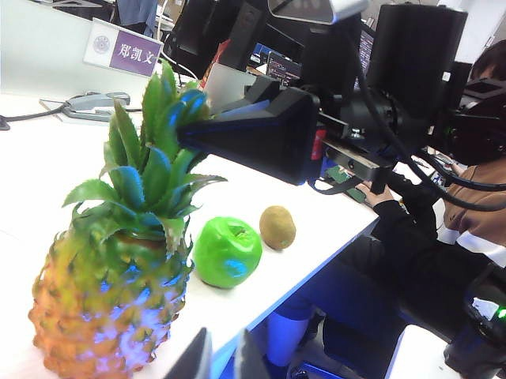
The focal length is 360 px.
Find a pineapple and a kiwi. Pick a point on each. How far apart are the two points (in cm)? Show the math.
Pineapple: pixel (109, 287), depth: about 21.2 cm
Kiwi: pixel (278, 229), depth: about 53.3 cm
Offset in the image plane: about 11.6 cm
Depth offset = 53.3 - 21.2 = 32.1 cm
Total distance = sqrt(offset in the image plane^2 + depth offset^2) = sqrt(11.6^2 + 32.1^2) = 34.1 cm
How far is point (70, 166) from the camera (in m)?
0.510
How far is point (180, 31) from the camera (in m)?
1.092
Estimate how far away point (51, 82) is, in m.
0.698
